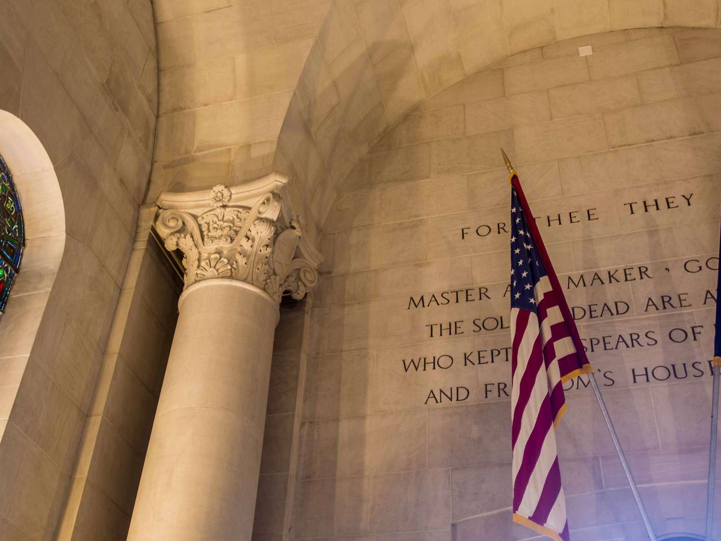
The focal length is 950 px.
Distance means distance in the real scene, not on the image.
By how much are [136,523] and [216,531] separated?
28.4 inches

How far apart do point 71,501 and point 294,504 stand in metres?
2.17

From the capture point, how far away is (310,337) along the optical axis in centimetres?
1041

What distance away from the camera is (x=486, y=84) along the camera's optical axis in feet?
40.1

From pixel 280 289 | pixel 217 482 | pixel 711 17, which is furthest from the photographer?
pixel 711 17

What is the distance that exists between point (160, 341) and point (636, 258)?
5017mm

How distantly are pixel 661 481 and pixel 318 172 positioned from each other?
515cm

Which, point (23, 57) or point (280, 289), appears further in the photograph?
point (280, 289)

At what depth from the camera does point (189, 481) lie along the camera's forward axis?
7847 millimetres

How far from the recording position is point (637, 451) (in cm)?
852

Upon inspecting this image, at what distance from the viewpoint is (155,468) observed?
8.07m

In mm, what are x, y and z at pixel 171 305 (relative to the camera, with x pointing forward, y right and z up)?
(10183, -2047, -383)

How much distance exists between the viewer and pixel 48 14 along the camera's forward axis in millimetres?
8734

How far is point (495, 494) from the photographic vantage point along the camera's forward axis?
28.4ft

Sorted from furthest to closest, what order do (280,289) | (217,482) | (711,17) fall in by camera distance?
(711,17) → (280,289) → (217,482)

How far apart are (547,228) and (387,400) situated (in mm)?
2662

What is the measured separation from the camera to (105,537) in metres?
8.25

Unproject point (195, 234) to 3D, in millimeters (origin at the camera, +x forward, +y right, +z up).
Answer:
(9620, -1686, 366)

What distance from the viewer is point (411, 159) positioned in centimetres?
1175

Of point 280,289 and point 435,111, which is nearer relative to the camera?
point 280,289

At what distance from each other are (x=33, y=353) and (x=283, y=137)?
3.69m

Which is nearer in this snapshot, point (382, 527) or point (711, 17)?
point (382, 527)

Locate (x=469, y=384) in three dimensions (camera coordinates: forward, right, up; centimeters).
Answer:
(943, 107, -113)
